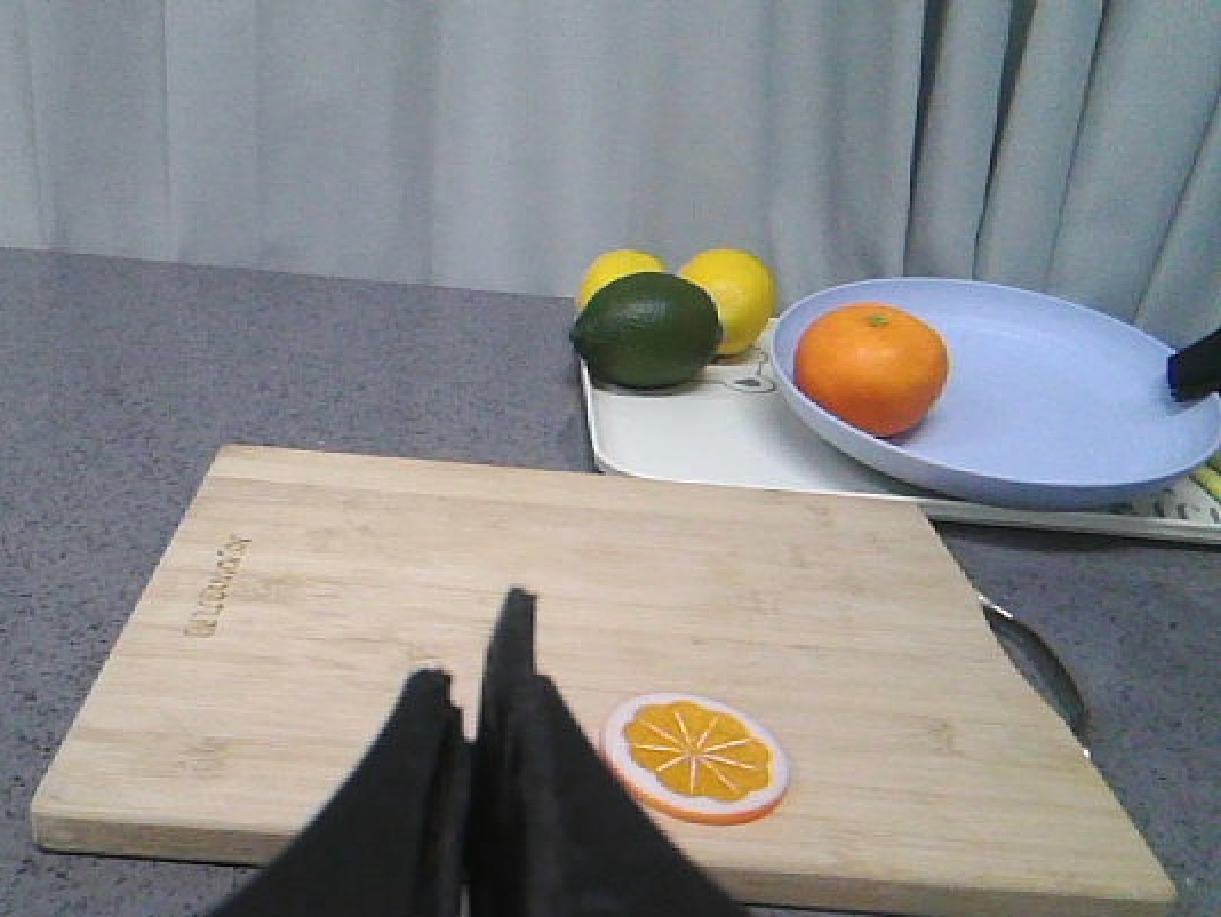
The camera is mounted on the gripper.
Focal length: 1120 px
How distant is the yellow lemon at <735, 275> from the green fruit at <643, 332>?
0.104 metres
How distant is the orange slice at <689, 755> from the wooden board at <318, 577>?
0.160 metres
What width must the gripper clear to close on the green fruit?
0.085 metres
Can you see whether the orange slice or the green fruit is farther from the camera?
the green fruit
